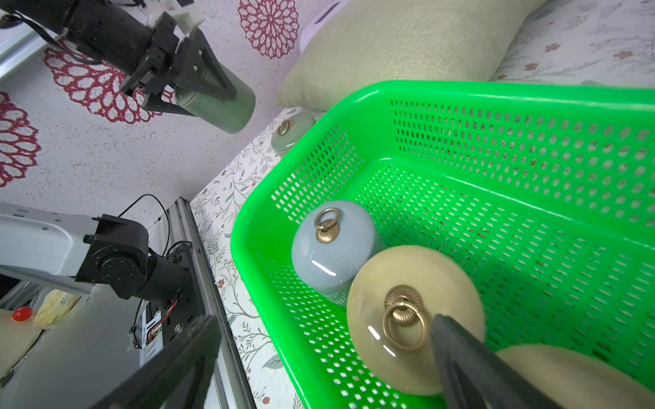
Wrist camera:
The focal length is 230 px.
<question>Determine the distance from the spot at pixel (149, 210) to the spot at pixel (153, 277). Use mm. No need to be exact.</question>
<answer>~363 mm</answer>
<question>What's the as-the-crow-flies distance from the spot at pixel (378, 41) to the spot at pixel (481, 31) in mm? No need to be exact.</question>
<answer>~122 mm</answer>
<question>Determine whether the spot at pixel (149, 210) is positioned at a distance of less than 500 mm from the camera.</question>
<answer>no</answer>
